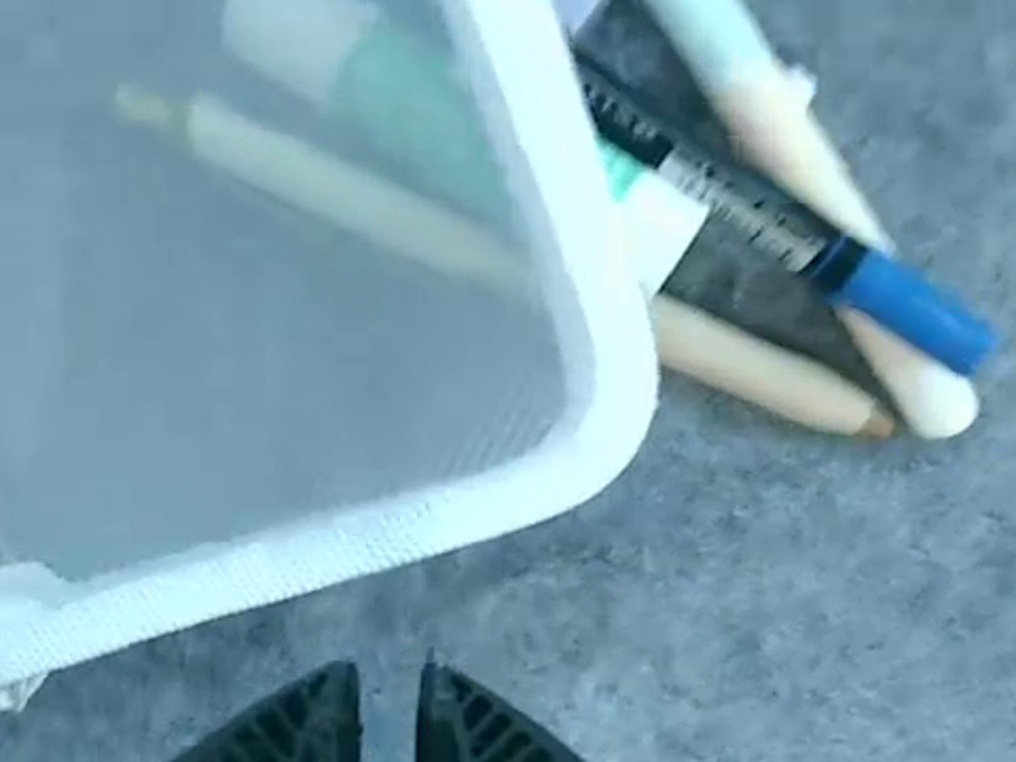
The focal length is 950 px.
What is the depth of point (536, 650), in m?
0.184
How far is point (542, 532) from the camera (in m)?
0.179
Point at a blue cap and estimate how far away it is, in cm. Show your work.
Position in the image: (919, 312)
Edge pixels: (854, 273), (989, 353)
Size in the image = √((989 - 854)² + (353 - 273)²) = 157 px
Physical size ≈ 2.5 cm
Depth = focal length × physical size / size in the image = 950 × 2.5 / 157 = 15.1 cm
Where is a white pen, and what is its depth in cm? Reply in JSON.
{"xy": [718, 37], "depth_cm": 15.9}
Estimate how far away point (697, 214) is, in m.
0.151
